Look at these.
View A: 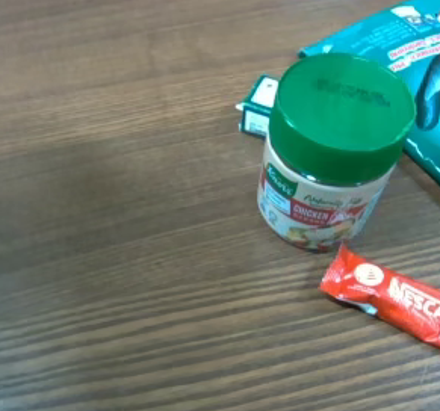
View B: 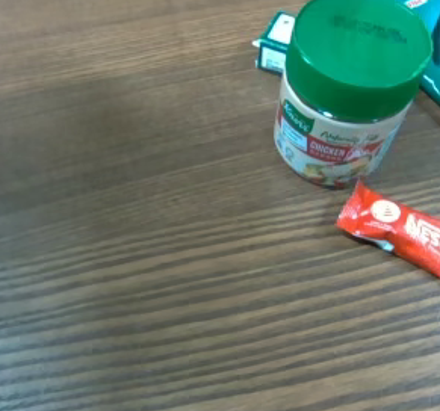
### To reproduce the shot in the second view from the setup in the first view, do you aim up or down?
Down

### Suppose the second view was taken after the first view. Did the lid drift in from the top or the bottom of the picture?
The bottom

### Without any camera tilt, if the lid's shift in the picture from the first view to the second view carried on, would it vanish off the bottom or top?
Top

